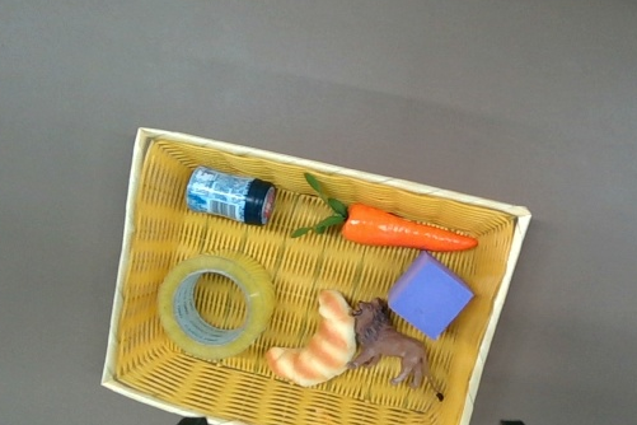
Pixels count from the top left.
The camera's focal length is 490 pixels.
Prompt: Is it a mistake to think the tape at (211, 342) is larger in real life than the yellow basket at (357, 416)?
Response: yes

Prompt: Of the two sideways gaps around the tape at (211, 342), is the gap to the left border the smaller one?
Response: yes

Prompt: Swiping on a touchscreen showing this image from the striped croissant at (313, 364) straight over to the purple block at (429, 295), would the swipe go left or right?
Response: right

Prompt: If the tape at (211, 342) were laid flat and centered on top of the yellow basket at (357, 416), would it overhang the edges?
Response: no

